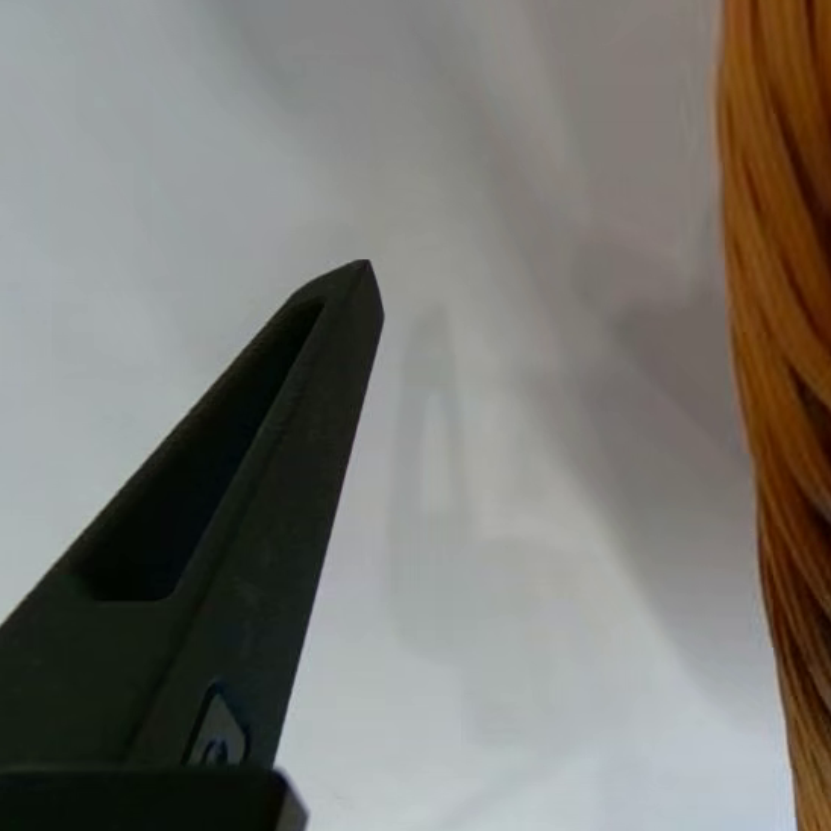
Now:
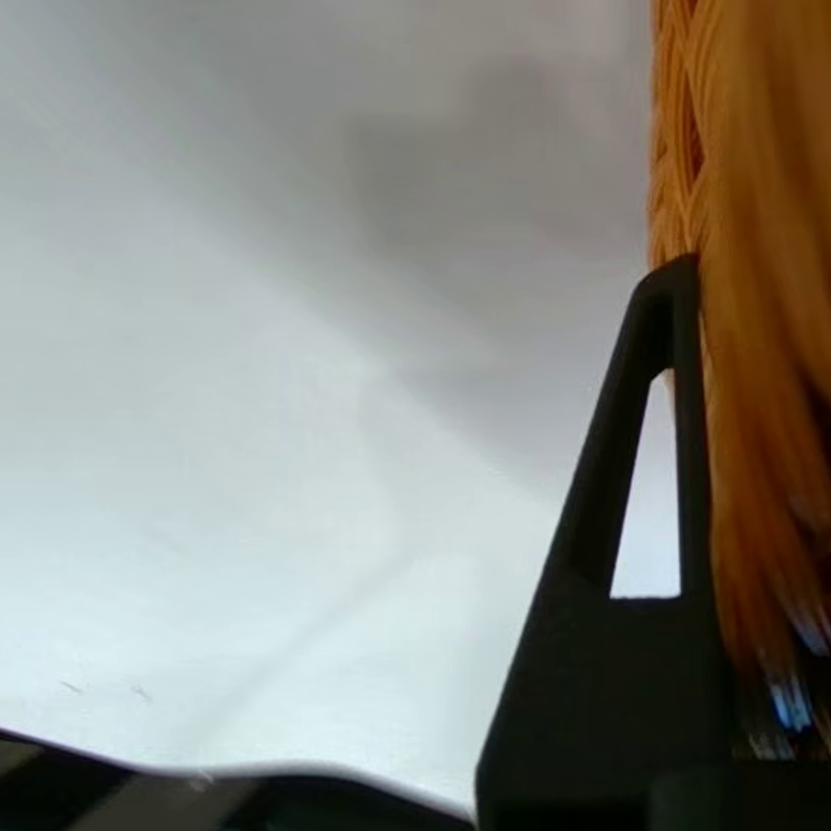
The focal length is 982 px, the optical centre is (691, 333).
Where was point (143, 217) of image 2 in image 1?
[426, 507]
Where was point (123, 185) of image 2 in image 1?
[420, 479]
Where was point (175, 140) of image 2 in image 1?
[474, 448]
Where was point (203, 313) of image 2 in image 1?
[448, 596]
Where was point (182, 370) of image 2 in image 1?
[413, 643]
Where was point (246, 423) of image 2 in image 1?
[451, 701]
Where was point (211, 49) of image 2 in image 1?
[528, 381]
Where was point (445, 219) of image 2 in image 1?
[681, 548]
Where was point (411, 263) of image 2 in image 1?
[640, 582]
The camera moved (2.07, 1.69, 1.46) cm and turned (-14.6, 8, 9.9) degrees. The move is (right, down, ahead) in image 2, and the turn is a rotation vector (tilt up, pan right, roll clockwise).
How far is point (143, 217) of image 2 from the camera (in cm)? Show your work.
In image 1: (426, 507)
Lens distortion: small
Corrected for the turn = (426, 507) rotated by (14.6, -8, -9.9) degrees = (292, 314)
Parallax in x = 292 - 143 = 149 px
Pixels from centre = 292 - 691 = -399 px
Depth = (focal length * move right - pixels from centre * move ahead) / parallax = (982 * 2.07 - (-399) * 1.46) / 149 = (2032.74 - (-582.54)) / 149 = 2615.28 / 149 = 17.6 cm
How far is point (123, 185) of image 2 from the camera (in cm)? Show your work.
In image 1: (420, 479)
Lens distortion: small
Corrected for the turn = (420, 479) rotated by (14.6, -8, -9.9) degrees = (279, 288)
Parallax in x = 279 - 123 = 156 px
Pixels from centre = 279 - 691 = -412 px
Depth = (focal length * move right - pixels from centre * move ahead) / parallax = (982 * 2.07 - (-412) * 1.46) / 156 = (2032.74 - (-601.52)) / 156 = 2634.26 / 156 = 16.9 cm
